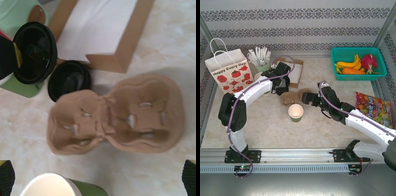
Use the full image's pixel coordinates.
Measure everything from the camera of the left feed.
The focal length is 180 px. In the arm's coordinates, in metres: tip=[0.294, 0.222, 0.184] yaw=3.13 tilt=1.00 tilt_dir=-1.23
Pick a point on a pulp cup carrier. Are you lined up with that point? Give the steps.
Pulp cup carrier: at (115, 114)
Spot straight below the gripper: (161, 179)
Offset right in the picture ≈ -0.047 m
Offset up in the picture ≈ 0.092 m
Picture right, in the arm's axes = (cos(yaw), sin(yaw)) = (cos(3.13), sin(3.13)) = (-1.000, 0.012)
Picture up, in the arm's axes = (-sin(yaw), cos(yaw)) = (-0.012, -1.000)
Move = offset right · picture right + offset up · picture up = -0.047 · (-1.000, 0.012) + 0.092 · (-0.012, -1.000) = (0.046, -0.093) m
Goal = tip + move = (0.294, 0.222) + (0.046, -0.093) = (0.340, 0.129) m
Length of the move = √(0.046² + (-0.093)²) = 0.104 m
Lined up (within 0.02 m)? 0.104 ≥ 0.02, so no
